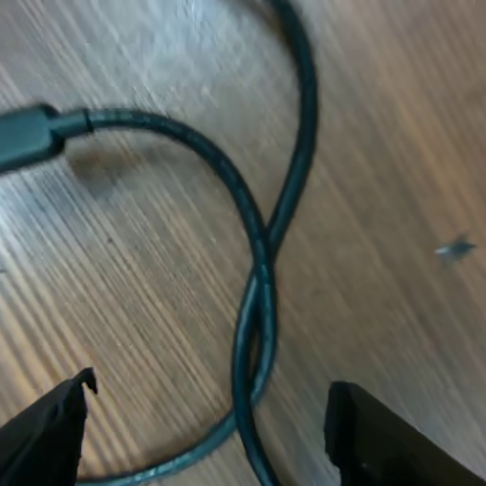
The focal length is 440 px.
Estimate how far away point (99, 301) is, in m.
0.146
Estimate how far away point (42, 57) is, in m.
0.138
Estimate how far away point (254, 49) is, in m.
0.131
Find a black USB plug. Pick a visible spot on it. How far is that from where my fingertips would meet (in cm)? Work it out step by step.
Where the fingertips would meet: at (210, 402), depth ≈ 9.5 cm
Black USB plug: at (19, 137), depth ≈ 10.9 cm
Forward = object depth − fingertip depth = 10.9 − 9.5 = 1.4 cm
Right of the fingertips ≈ -4.8 cm
Down from the fingertips ≈ -6.1 cm
Distance = √(forward² + right² + down²) = √(1.4² + (-4.8)² + (-6.1)²) = 7.9 cm
